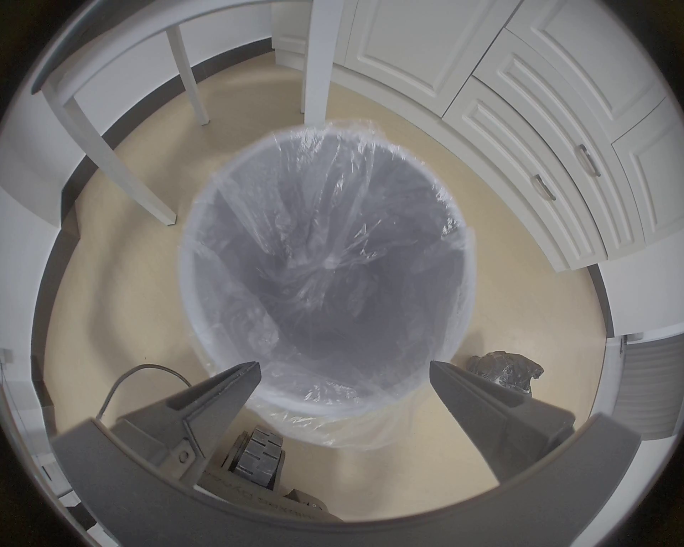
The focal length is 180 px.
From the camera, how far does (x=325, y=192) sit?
182 mm

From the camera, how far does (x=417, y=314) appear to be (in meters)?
0.169

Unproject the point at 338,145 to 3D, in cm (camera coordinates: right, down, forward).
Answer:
(-0.3, -11.6, 14.6)

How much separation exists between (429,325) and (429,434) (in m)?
0.385

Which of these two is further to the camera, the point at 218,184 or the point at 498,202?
the point at 498,202

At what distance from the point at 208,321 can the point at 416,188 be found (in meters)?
0.202

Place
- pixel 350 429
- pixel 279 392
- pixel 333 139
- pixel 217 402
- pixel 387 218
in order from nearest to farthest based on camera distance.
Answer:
pixel 217 402 < pixel 279 392 < pixel 333 139 < pixel 387 218 < pixel 350 429

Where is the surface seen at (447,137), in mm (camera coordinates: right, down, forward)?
(366, -474, 495)

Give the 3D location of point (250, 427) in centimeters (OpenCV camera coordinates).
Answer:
(-16.9, 28.5, 26.1)

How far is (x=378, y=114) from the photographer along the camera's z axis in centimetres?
51.5

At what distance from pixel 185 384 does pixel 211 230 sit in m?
0.355

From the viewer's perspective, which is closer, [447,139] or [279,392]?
[279,392]

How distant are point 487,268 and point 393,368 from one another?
48.6 centimetres

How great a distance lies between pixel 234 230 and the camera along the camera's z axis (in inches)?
5.62

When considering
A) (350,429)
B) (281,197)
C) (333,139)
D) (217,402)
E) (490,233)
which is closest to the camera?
(217,402)

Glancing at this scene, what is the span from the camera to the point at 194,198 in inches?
13.70

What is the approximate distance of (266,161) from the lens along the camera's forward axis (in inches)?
5.33

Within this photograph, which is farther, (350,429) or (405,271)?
(350,429)

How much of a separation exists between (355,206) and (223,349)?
177mm

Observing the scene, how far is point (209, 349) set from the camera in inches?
3.66

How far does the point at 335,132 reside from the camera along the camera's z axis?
0.138m

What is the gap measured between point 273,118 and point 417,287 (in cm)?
62.4

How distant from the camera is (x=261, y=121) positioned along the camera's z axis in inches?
16.89
